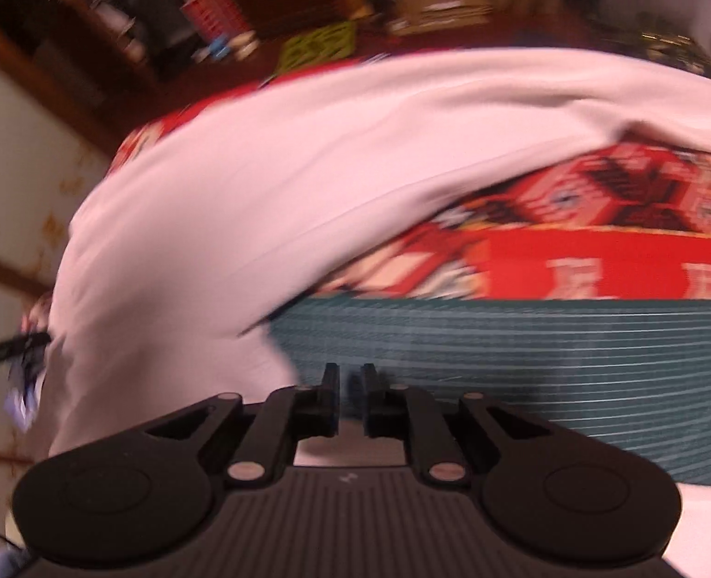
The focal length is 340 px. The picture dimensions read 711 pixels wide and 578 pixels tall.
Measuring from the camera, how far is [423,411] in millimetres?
80

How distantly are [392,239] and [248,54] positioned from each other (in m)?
1.723

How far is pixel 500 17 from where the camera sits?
995mm

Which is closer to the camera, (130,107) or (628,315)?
(628,315)

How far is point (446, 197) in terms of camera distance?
0.238m

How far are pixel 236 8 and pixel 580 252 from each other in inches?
74.51

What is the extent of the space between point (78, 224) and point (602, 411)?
0.584 m

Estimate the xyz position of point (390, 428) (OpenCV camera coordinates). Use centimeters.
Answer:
(1.0, 3.8, 8.8)

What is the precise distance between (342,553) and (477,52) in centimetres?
32.5

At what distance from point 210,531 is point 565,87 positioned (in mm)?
334

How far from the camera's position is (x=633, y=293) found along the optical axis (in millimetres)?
179

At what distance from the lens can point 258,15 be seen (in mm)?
1244

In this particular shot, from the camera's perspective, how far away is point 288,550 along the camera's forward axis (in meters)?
0.038

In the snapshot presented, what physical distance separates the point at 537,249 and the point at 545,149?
0.287ft

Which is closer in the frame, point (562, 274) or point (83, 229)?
point (562, 274)

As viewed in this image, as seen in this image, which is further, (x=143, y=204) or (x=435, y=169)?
(x=143, y=204)

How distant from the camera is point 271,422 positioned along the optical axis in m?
0.073

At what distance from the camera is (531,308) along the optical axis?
0.659ft

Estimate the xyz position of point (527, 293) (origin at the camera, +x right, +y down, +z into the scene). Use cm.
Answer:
(11.4, 0.3, 20.5)

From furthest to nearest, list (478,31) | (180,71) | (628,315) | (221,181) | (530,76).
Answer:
(180,71)
(478,31)
(221,181)
(530,76)
(628,315)

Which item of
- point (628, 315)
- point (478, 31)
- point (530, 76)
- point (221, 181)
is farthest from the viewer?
point (478, 31)

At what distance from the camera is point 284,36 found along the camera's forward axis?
4.426 feet

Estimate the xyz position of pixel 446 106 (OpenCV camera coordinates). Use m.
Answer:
(0.075, -0.151, 0.246)
